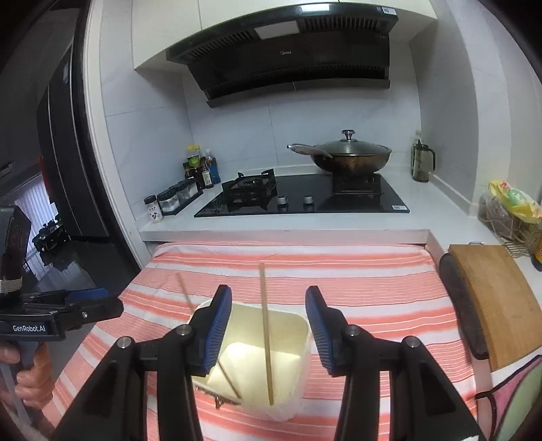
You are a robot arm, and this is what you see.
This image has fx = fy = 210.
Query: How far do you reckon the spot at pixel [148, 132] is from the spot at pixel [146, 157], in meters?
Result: 0.125m
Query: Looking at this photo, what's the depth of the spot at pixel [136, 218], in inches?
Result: 29.3in
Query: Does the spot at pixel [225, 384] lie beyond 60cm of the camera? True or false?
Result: false
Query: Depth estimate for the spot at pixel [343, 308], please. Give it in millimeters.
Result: 375mm
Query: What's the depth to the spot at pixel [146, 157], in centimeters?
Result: 77.5cm
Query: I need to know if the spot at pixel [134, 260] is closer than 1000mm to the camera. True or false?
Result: true
